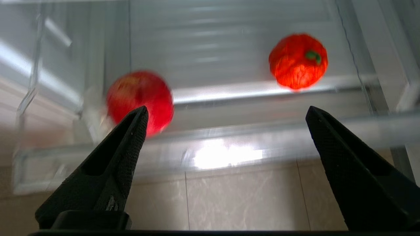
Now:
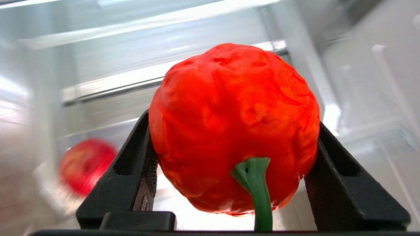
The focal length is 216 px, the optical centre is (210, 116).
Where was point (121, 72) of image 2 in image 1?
[182, 82]
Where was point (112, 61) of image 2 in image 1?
[175, 68]
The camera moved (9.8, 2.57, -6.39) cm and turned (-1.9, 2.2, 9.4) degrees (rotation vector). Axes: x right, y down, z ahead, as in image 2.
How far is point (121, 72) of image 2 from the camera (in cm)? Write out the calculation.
Match in image 1: (182, 82)
Lens distortion: small
Corrected for the turn = (182, 82) rotated by (1.9, -2.2, -9.4) degrees = (168, 80)
Disparity in x = 168 - 121 = 47 px
Pixels from centre = 168 - 210 = -42 px
Depth = (focal length * move right - pixels from centre * move ahead) / disparity = (216 * 9.8 - (-42) * (-6.39)) / 47 = (2116.8 - 268.38) / 47 = 1848.42 / 47 = 39.3 cm
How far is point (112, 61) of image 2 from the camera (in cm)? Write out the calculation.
Match in image 1: (175, 68)
Lens distortion: small
Corrected for the turn = (175, 68) rotated by (1.9, -2.2, -9.4) degrees = (158, 67)
Disparity in x = 158 - 112 = 46 px
Pixels from centre = 158 - 210 = -52 px
Depth = (focal length * move right - pixels from centre * move ahead) / disparity = (216 * 9.8 - (-52) * (-6.39)) / 46 = (2116.8 - 332.28) / 46 = 1784.52 / 46 = 38.8 cm
